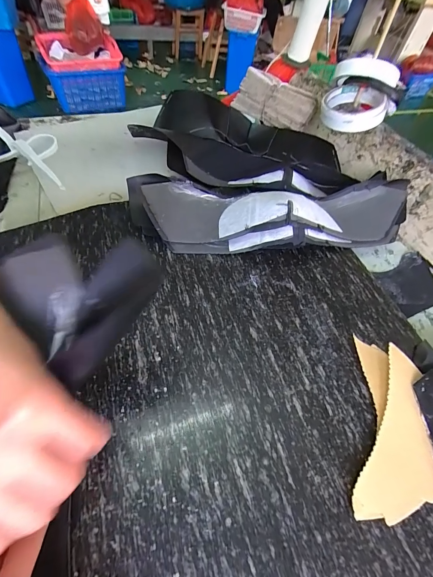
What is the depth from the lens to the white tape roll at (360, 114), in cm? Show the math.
Edges: (320, 109), (387, 109)
Real span across the view ~ 9.8 cm
Apparent span = 387 - 320 = 67 px
Focal length ~ 270 px
Distance = focal length * real span / apparent span = 270 * 9.8 / 67 = 39.5 cm
